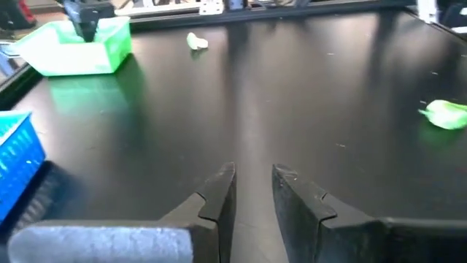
Would a 56 millimetres advance of the TCP along its approach vector fall short of the blue basket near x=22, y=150? (Y/N) Answer: Y
Relative to the gripper, is the blue basket on the left? (Y/N) Answer: Y
